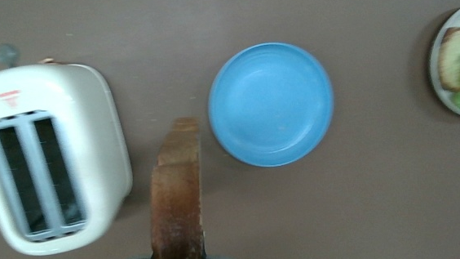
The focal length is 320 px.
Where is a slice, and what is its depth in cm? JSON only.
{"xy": [178, 204], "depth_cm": 12.2}
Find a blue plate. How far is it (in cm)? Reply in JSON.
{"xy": [271, 103], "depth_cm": 52.3}
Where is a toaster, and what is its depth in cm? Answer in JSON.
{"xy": [101, 127], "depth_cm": 41.2}
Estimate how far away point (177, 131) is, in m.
0.191
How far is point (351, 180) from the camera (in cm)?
56.0
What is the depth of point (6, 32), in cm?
48.3
